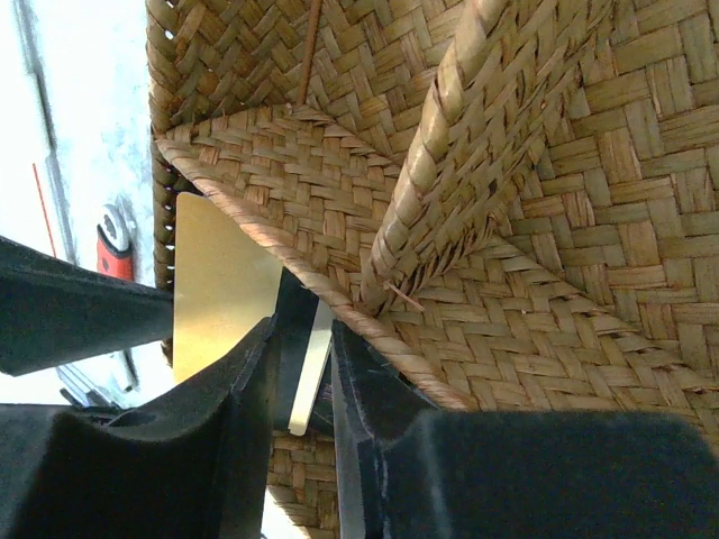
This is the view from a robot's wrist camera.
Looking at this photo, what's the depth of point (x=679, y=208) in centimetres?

11.0

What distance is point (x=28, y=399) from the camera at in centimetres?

75.3

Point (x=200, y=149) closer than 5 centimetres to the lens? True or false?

false

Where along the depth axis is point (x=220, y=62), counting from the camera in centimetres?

13.5

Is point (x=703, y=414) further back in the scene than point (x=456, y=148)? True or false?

true

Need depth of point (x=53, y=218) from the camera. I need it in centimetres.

41.8

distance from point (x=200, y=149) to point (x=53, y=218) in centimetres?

37.3

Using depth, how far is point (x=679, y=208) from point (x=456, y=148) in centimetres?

6.0

